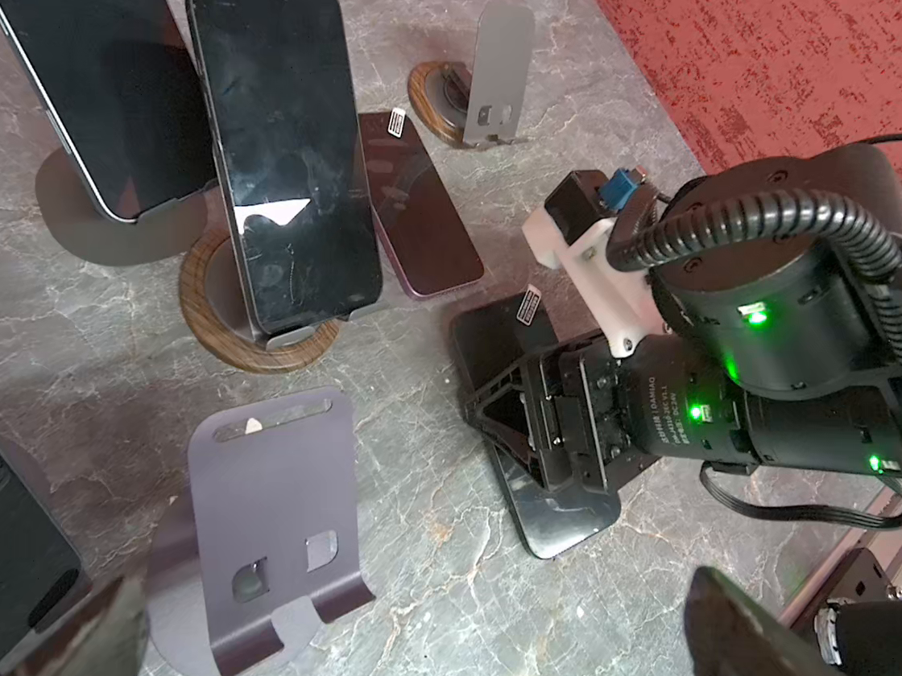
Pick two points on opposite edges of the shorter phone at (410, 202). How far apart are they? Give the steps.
Physical size: about 14.6 cm
Edge pixels: (371, 113), (449, 291)
Apparent size = sqrt((449 - 371)^2 + (291 - 113)^2) = 194 px
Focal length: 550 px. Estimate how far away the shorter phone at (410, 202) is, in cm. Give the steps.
Depth = focal length * physical size / apparent size = 550 * 14.6 / 194 = 41.4 cm
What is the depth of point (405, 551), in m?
0.291
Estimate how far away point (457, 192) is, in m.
0.441
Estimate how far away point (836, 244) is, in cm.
15.2
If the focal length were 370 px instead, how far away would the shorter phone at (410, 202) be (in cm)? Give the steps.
Depth = focal length * physical size / apparent size = 370 * 14.6 / 194 = 27.8 cm
